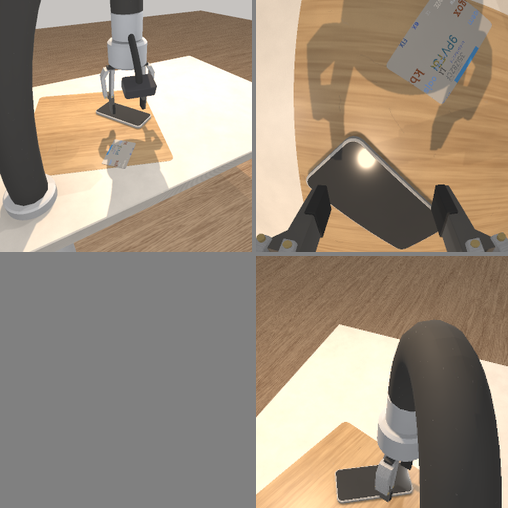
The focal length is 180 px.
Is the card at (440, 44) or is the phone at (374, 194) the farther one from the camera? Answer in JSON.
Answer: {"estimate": "phone"}
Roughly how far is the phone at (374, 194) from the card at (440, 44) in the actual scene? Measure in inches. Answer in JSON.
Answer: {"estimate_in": 5.4}
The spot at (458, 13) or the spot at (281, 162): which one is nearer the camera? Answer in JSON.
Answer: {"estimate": "spot at (458, 13)"}
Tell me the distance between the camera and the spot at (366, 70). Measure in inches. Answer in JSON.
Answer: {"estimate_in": 5.1}
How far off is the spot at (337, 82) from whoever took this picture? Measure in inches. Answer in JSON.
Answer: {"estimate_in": 5.2}
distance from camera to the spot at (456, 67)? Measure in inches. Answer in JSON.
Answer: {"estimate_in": 5.0}
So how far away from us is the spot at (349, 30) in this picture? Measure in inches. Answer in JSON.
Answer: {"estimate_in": 4.7}
